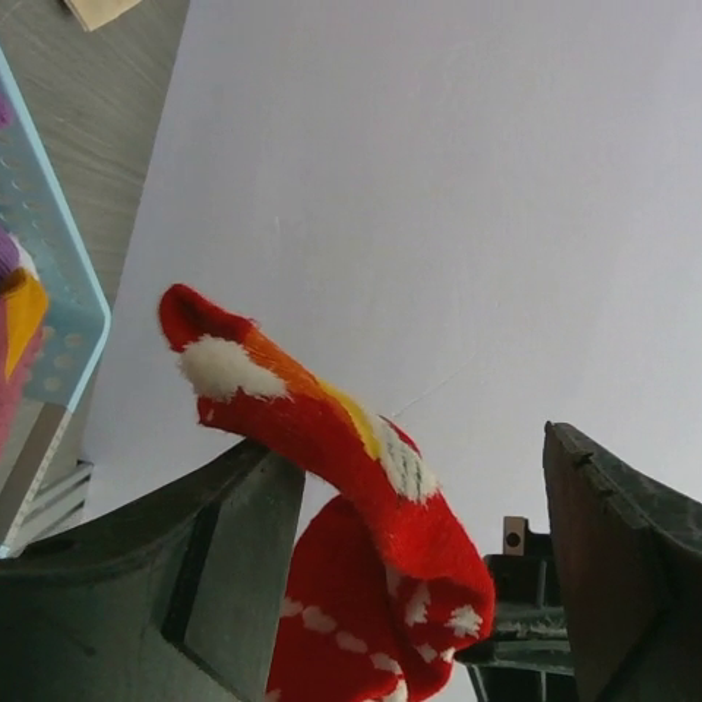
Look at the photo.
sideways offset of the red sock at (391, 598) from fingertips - 0.008 m left
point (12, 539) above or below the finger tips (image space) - below
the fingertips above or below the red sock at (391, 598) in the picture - above
